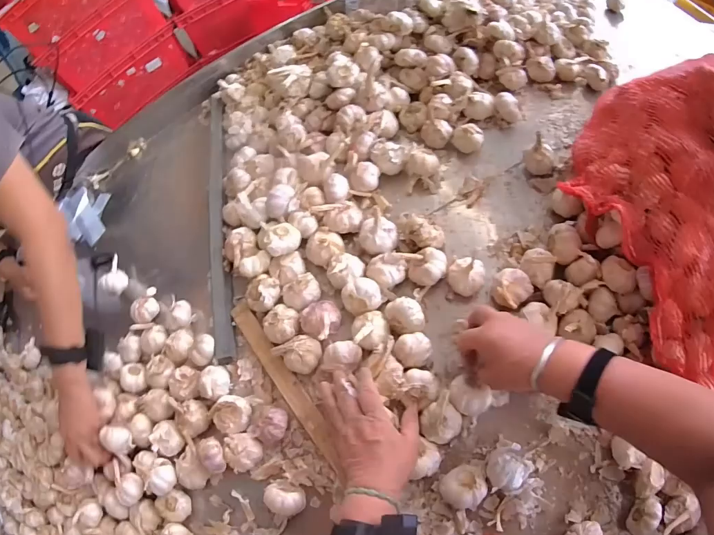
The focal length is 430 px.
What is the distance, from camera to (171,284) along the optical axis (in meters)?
0.690

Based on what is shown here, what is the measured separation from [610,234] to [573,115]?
28.7 cm

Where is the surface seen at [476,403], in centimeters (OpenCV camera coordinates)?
(14.2, 15.8, 46.7)

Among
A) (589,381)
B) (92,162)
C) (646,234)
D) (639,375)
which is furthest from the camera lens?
(92,162)

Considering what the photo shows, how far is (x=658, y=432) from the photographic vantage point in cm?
26.8

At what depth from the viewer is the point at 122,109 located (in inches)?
68.28

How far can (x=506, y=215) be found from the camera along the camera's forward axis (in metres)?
0.603

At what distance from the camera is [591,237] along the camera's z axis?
516 millimetres

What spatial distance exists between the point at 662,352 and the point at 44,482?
920mm

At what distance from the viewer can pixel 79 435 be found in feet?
1.574

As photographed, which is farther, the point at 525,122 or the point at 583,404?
the point at 525,122

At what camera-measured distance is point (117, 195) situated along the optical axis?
839mm

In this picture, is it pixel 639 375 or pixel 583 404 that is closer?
pixel 639 375

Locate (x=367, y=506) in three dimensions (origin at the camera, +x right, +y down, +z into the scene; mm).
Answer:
(12, 240, 380)

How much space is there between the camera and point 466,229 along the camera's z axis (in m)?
0.603

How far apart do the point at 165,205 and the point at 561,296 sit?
0.756 m

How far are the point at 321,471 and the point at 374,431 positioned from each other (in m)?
0.121

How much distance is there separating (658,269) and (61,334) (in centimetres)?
77.8

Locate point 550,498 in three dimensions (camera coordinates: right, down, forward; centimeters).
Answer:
(24.0, 27.5, 42.0)

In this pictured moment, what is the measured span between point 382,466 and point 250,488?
220 millimetres

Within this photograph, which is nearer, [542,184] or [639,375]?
[639,375]

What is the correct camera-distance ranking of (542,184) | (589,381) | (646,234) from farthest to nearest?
(542,184) → (646,234) → (589,381)

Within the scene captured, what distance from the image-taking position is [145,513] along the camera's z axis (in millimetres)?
477
